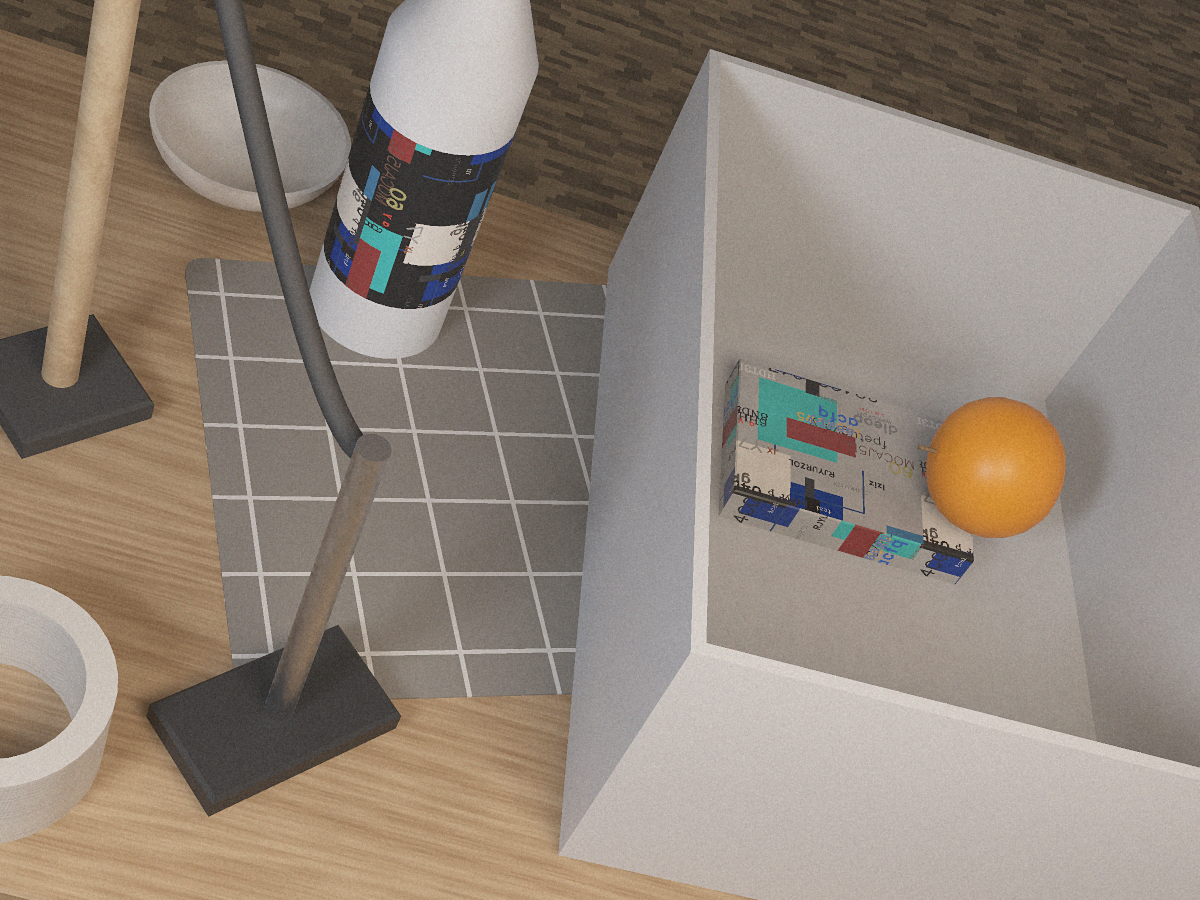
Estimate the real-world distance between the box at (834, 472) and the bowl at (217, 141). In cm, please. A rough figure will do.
40 cm
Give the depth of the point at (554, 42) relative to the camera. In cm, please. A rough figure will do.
260 cm
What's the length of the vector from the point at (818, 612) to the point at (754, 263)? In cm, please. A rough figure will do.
23 cm
